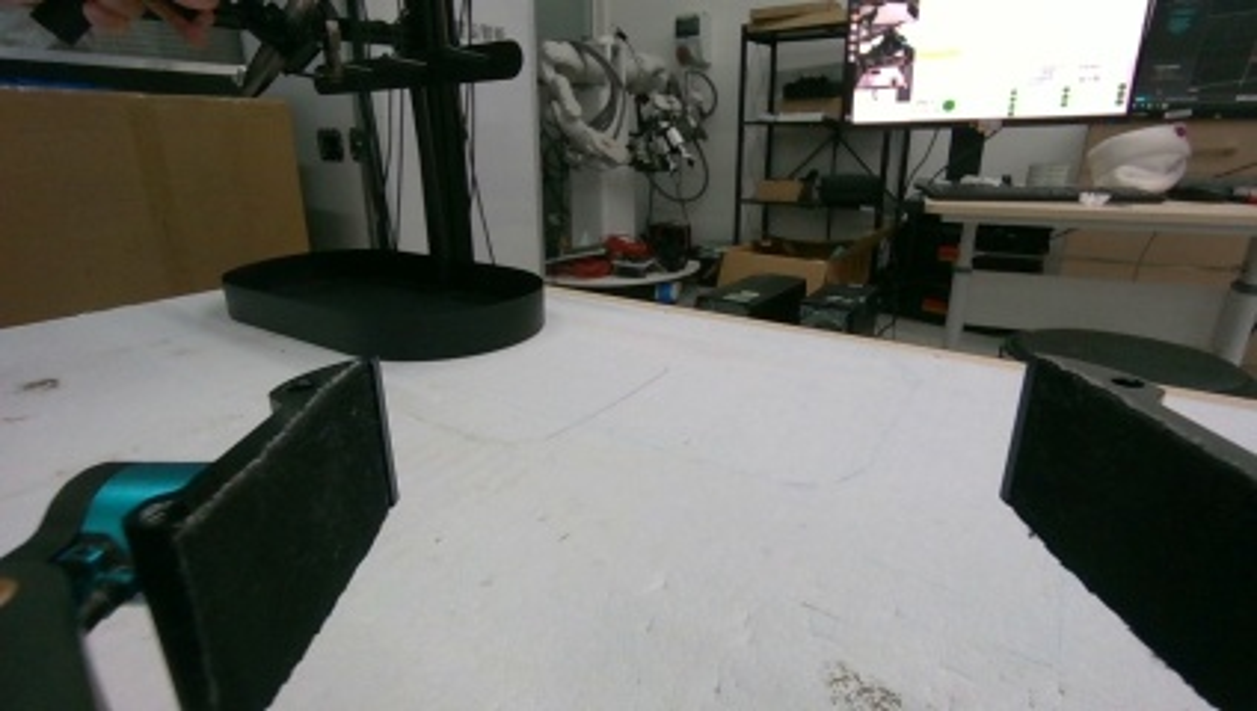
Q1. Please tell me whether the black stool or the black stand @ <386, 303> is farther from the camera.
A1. black stool

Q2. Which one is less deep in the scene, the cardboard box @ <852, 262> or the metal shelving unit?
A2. cardboard box

